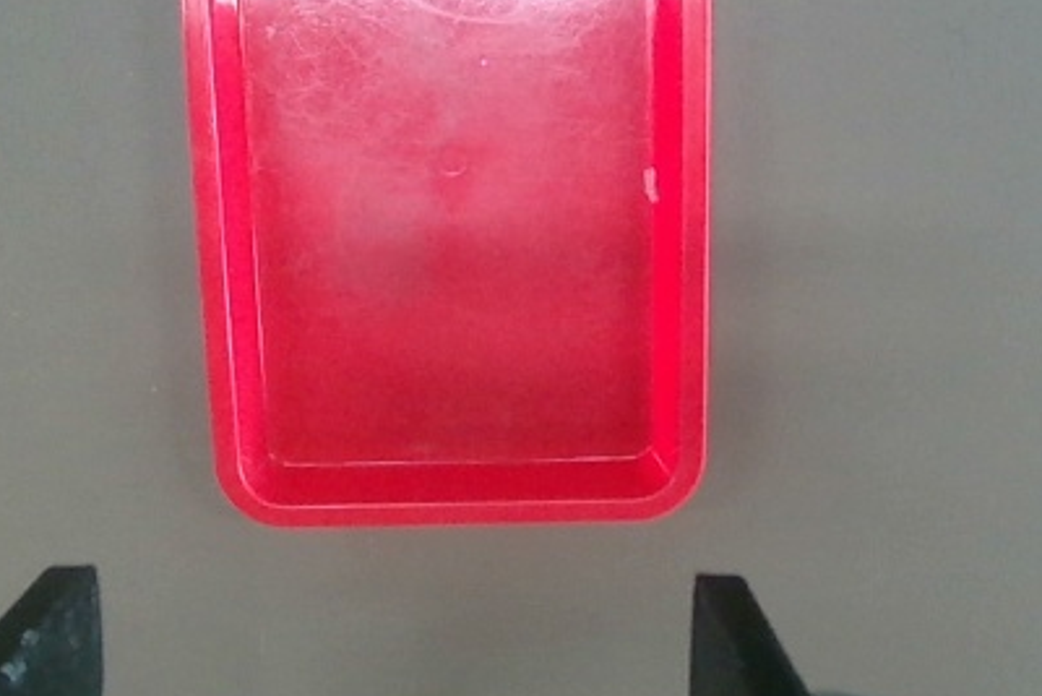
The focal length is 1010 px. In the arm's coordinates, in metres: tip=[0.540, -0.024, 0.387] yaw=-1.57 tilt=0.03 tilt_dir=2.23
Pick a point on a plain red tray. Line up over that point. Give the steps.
Plain red tray: at (441, 199)
Where the gripper would land: (464, 240)
Error right in the picture ~ -0.012 m
Error up in the picture ~ 0.022 m
Picture right, in the arm's axes = (cos(yaw), sin(yaw)) = (cos(-1.57), sin(-1.57)) = (0.001, -1.000)
Picture up, in the arm's axes = (-sin(yaw), cos(yaw)) = (1.000, 0.001)
Move = error right * picture right + error up * picture up = -0.012 * (0.001, -1.000) + 0.022 * (1.000, 0.001) = (0.022, 0.012) m
New position = tip + move = (0.540, -0.024) + (0.022, 0.012) = (0.562, -0.012) m
Distance to move = sqrt(0.022**2 + 0.012**2) = 0.025 m
Lined up before moving (within 0.02 m)? 0.025 >= 0.02, so no
